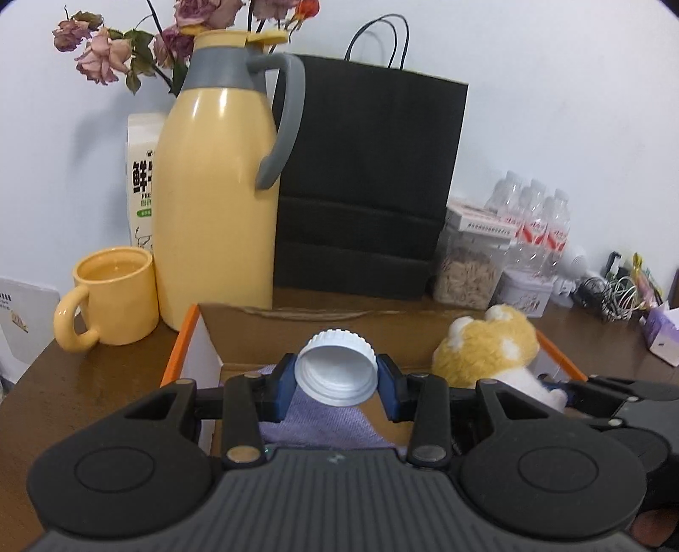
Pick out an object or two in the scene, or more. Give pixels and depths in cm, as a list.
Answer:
- yellow thermos jug (216,183): 25.4 cm
- yellow mug (112,297): 25.0 cm
- plush (488,353): 19.7 cm
- white ribbed screw cap (337,367): 15.2 cm
- open cardboard box (254,336): 26.5 cm
- milk carton (141,178): 31.7 cm

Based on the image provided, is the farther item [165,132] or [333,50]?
[333,50]

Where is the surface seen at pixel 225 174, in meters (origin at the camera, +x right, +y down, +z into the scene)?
(-0.097, -0.095, 0.254)

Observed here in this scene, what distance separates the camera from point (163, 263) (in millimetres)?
286

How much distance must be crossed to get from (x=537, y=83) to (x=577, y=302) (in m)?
0.47

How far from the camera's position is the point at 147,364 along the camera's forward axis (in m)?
0.26

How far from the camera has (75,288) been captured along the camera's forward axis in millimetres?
224

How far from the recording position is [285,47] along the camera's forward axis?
39.8cm

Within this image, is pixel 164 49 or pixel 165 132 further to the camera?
pixel 164 49

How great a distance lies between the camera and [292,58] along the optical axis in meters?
0.21

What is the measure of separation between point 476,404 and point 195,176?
267mm

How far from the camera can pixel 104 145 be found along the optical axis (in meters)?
0.44

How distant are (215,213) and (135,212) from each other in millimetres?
158

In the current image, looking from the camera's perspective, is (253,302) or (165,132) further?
(253,302)

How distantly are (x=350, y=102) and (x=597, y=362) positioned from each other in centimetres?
53.1

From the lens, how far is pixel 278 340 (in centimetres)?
27.3

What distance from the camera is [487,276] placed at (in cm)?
44.3

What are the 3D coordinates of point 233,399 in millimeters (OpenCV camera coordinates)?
(-30, 34, 85)
